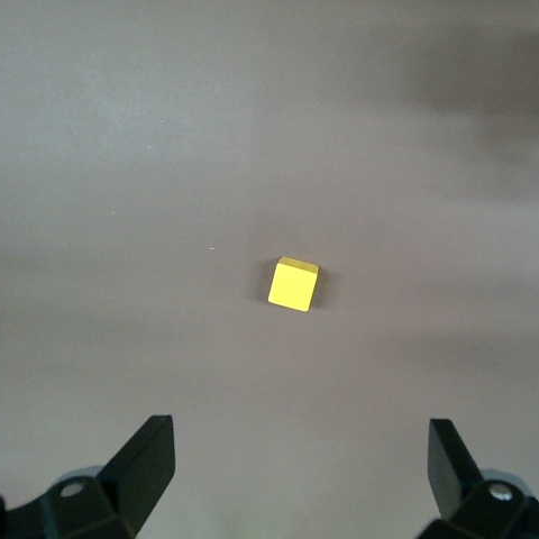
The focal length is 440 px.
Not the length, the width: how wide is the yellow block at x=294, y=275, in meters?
0.050 m
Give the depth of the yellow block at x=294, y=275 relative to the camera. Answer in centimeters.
51.4 cm
